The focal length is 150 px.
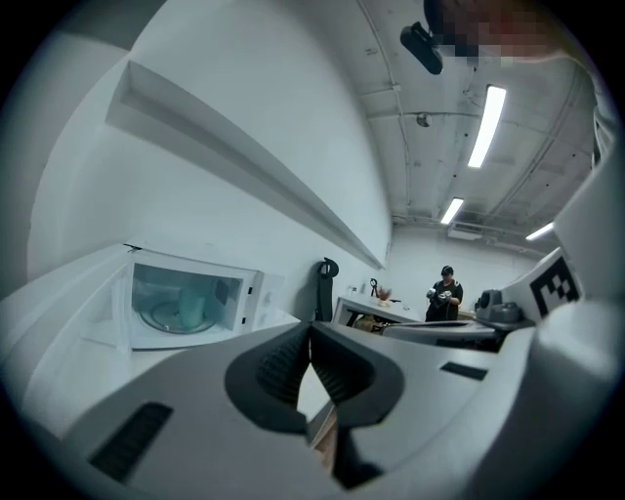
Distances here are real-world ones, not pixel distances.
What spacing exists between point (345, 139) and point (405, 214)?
345.1 cm

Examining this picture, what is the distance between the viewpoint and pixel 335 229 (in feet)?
4.650

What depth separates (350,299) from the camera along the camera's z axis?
167.4cm

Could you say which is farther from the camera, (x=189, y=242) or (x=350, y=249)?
(x=350, y=249)

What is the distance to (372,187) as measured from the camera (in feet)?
5.952

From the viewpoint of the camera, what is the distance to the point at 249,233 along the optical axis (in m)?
0.689

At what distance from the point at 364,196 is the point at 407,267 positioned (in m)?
3.396

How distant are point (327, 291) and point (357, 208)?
2.848ft

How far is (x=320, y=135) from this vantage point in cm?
76.4

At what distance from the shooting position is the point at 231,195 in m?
0.583

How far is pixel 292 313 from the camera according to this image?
1054 mm

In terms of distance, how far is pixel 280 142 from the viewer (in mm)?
551

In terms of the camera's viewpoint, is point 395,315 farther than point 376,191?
No

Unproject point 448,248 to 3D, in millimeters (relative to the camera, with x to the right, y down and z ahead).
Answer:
(3963, -33, 3394)

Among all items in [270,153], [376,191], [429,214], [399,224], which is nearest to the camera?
[270,153]

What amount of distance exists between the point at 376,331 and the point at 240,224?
2797 mm

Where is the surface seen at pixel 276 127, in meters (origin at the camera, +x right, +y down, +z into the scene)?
(-0.154, -0.525, 0.514)

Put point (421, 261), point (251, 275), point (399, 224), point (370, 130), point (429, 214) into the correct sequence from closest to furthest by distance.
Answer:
point (251, 275) < point (370, 130) < point (429, 214) < point (421, 261) < point (399, 224)

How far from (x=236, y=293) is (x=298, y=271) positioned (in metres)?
0.655

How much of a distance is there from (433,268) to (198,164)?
16.538 ft

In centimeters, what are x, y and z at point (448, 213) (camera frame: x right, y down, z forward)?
(279.9, -75.0, 234.9)

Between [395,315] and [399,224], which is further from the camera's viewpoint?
[399,224]

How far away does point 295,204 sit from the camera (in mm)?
922
